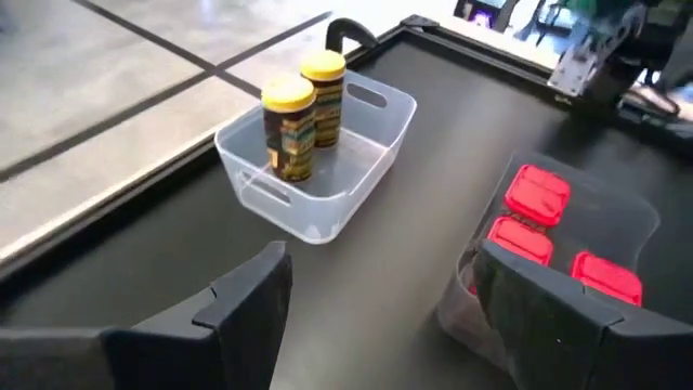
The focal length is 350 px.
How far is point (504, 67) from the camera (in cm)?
62.2
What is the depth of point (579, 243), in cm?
37.2
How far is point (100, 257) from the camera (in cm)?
32.2
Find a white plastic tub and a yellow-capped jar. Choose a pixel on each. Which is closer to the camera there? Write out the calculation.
White plastic tub: pixel (309, 207), depth ≈ 30.4 cm
Yellow-capped jar: pixel (323, 65), depth ≈ 37.3 cm
Depths: 30.4 < 37.3
Answer: white plastic tub
